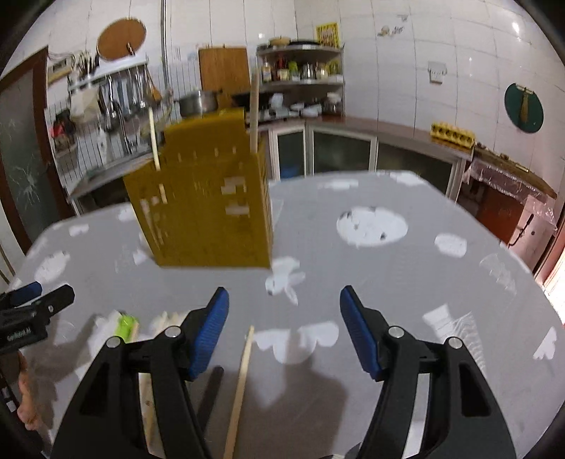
From where the picture was taken, the yellow slotted utensil holder at (208,198) is about 20.0 cm away.
Seen from the camera, point (417,274) lies at a depth of 21.6 cm.
The camera sees point (375,142) at a depth of 109.9 cm.
